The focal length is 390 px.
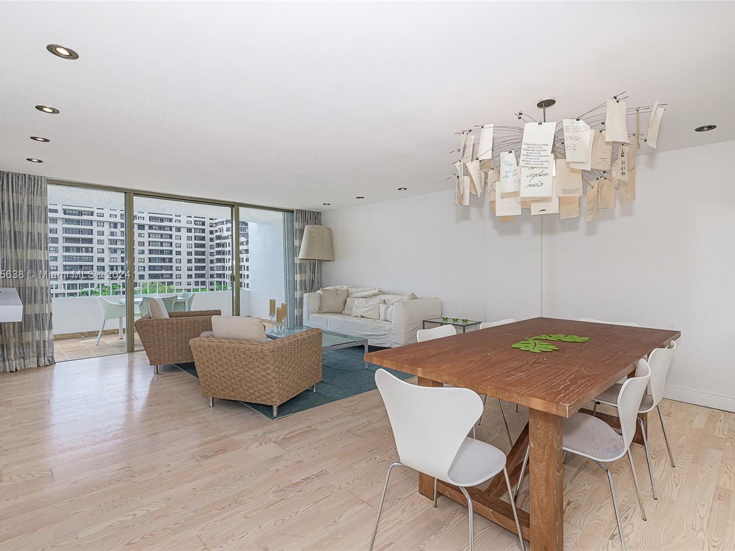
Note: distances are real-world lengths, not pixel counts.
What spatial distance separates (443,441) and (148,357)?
4102mm

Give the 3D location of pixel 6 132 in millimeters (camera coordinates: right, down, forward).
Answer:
(-2923, -1160, 3223)

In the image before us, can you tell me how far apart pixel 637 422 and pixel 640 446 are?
1.28ft

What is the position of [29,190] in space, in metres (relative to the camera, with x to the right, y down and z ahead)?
(-4.06, -1.02, 4.78)

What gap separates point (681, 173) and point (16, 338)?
24.3ft

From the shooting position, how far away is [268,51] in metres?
1.97

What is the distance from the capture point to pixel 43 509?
2.07 meters

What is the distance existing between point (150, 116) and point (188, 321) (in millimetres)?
2499

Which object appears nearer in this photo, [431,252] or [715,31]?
[715,31]

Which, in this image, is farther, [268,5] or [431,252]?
[431,252]

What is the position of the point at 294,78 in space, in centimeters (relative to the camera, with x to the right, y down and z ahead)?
(-42, -115, 226)

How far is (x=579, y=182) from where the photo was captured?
7.48ft

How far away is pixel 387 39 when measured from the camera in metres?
1.86

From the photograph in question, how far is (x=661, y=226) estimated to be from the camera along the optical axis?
3626 mm

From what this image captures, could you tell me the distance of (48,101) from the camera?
2612 millimetres

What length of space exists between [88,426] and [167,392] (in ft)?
2.76

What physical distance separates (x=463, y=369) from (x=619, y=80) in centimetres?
196

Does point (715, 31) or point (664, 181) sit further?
point (664, 181)

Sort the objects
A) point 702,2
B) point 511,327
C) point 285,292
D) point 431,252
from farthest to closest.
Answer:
point 285,292 → point 431,252 → point 511,327 → point 702,2

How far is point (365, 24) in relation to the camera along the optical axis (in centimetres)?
174

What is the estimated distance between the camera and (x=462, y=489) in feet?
5.31

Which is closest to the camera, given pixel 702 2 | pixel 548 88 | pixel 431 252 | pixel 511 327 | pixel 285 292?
pixel 702 2

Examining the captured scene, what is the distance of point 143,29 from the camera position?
1.81 metres
